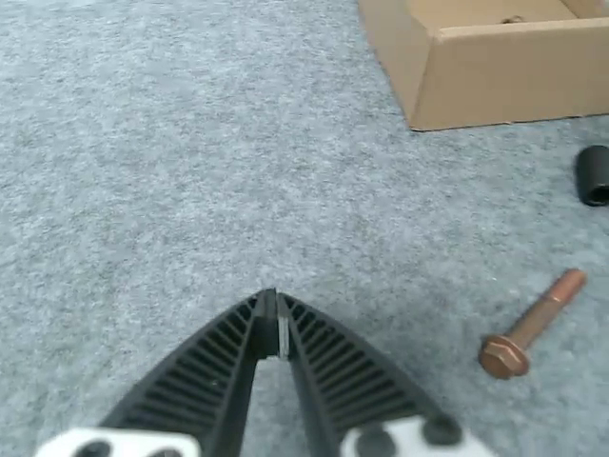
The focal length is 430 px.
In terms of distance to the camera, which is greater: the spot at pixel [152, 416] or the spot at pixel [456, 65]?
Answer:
the spot at pixel [456, 65]
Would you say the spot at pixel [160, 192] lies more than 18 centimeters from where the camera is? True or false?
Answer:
true
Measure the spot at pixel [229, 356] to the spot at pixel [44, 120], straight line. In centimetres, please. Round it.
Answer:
about 27 centimeters
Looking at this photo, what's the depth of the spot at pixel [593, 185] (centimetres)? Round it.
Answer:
about 24 centimeters
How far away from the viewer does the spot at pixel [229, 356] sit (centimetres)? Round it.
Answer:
about 10 centimeters
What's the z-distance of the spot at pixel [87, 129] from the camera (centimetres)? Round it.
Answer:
about 29 centimeters
